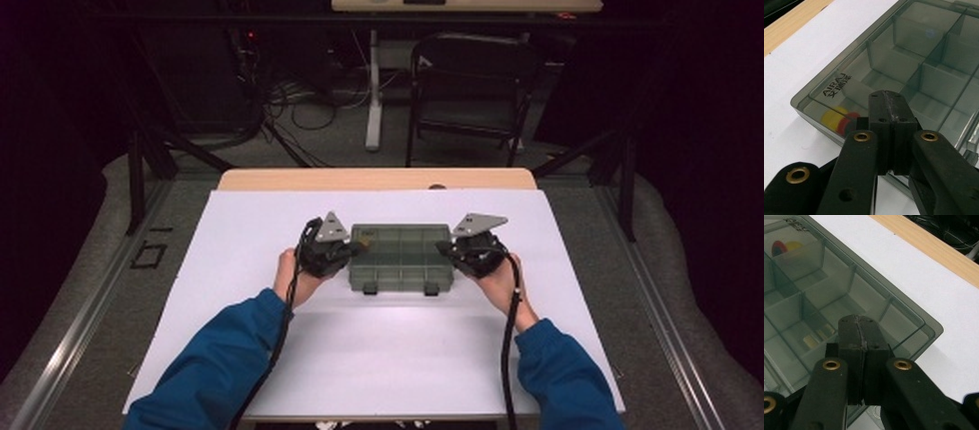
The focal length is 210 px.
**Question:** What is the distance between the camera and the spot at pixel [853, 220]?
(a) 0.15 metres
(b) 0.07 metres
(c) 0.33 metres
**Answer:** (c)

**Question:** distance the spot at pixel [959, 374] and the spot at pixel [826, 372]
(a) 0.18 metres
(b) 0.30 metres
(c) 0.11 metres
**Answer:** (a)

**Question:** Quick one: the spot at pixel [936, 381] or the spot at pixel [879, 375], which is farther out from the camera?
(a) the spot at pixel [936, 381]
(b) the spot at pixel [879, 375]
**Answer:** (a)

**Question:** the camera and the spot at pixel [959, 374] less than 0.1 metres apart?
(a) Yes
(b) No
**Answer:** (b)

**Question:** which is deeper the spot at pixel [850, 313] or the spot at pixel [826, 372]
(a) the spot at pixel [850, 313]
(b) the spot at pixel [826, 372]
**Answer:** (a)

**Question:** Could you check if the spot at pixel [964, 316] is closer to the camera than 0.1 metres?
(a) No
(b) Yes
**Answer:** (a)

